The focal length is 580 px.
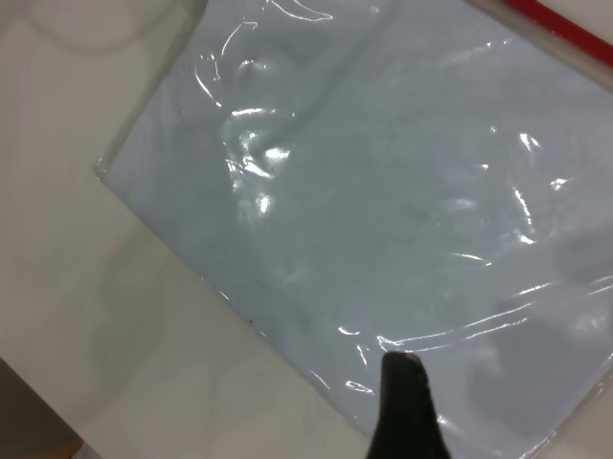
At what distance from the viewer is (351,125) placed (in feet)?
1.082

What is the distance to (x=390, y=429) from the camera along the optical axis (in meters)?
0.094

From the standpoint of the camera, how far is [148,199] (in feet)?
1.247

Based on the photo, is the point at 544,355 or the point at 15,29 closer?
the point at 544,355

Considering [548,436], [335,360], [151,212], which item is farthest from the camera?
[151,212]

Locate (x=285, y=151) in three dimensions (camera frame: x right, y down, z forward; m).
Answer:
(-0.009, -0.049, 0.344)

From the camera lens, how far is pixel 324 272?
0.331m

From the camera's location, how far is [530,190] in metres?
0.294

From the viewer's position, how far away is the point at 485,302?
29.8 centimetres

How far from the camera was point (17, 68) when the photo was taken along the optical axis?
0.430 metres

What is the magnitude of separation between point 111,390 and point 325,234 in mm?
179

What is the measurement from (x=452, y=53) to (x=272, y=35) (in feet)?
0.355

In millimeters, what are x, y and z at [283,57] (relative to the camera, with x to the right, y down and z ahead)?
(-11, -106, 349)

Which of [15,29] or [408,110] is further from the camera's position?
[15,29]

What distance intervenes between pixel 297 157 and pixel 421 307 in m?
0.112

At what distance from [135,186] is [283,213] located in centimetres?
10.8

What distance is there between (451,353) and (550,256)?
0.226 feet

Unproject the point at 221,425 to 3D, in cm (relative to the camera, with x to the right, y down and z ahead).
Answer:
(-4.8, 11.5, 35.1)

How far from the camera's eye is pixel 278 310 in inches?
13.41

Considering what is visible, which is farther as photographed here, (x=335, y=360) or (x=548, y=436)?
(x=335, y=360)

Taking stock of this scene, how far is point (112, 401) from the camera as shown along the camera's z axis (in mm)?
383

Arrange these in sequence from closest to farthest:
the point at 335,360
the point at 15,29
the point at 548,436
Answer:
the point at 548,436, the point at 335,360, the point at 15,29

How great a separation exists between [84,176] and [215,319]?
14.0 cm
